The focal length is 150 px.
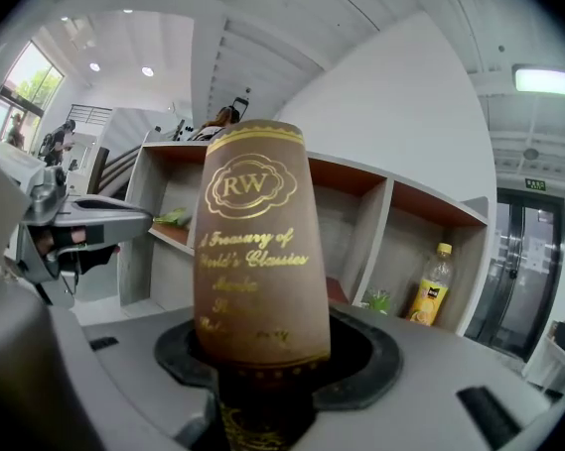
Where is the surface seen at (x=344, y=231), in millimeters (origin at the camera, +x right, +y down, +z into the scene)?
(142, 13, 331)

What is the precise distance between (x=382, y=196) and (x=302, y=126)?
1251 millimetres

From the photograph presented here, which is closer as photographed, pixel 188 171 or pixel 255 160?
pixel 255 160

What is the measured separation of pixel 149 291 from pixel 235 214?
2.239 ft

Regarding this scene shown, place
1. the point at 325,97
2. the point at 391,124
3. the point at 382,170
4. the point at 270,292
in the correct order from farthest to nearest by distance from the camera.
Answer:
1. the point at 325,97
2. the point at 391,124
3. the point at 382,170
4. the point at 270,292

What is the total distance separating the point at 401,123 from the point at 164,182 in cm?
92.1

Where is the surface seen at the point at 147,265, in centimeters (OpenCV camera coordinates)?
(-49.4, 14.4, 42.5)

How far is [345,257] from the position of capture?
32.7 centimetres

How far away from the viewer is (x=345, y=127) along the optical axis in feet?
2.344

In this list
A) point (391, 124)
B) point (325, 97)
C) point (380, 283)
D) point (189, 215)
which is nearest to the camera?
point (380, 283)

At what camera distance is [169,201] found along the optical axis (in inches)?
17.06

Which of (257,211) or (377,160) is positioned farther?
(377,160)

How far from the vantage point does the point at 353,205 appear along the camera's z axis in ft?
1.076

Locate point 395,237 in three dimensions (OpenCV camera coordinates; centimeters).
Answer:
(26.4, 2.7, 30.2)

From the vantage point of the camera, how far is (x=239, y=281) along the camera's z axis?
55 mm

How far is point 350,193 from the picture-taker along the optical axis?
0.326 m

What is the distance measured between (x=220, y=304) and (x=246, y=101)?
2.226 m

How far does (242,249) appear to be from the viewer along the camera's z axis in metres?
0.059

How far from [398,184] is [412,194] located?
43mm

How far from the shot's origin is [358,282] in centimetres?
20.5

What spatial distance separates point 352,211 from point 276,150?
1.006 ft

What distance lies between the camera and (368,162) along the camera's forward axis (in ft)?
1.818

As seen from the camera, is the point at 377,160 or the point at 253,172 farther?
the point at 377,160
